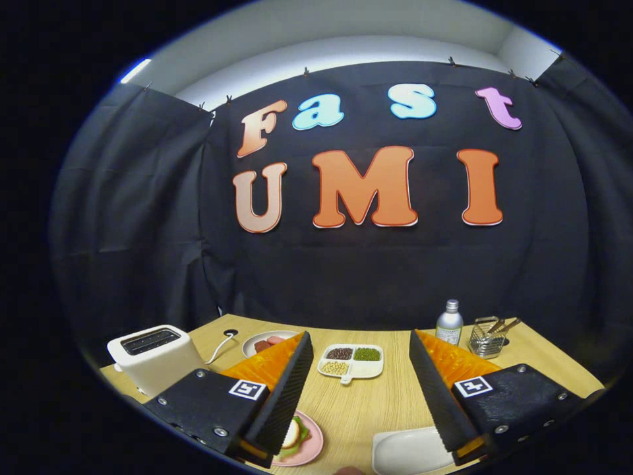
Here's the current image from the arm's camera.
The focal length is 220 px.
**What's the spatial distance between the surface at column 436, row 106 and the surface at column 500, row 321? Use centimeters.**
90.1 cm

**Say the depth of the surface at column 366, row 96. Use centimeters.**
73.8 cm

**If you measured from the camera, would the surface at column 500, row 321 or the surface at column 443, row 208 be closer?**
The surface at column 500, row 321

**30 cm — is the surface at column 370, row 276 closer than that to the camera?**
No

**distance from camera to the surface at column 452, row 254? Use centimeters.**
63.0 cm

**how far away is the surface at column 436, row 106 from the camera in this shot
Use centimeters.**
61.9 cm

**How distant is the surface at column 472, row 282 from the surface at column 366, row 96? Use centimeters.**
97.0 cm

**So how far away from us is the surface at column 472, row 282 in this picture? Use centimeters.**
59.9 cm

